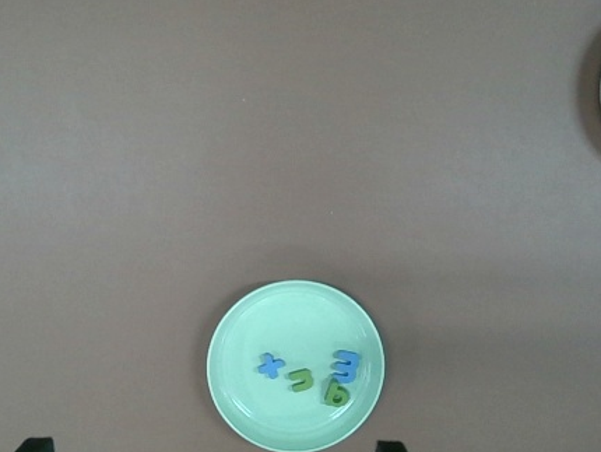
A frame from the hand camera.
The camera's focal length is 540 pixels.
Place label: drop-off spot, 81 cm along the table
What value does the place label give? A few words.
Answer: 81 cm
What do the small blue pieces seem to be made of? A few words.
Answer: Foam or plastic
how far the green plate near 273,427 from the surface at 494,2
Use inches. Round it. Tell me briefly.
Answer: approx 21 inches
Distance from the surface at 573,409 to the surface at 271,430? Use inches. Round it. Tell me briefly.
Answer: It's about 14 inches.
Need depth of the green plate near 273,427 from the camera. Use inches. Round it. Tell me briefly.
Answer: It's 24 inches away.
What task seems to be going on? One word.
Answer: Placing
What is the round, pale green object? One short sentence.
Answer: It is a plate.
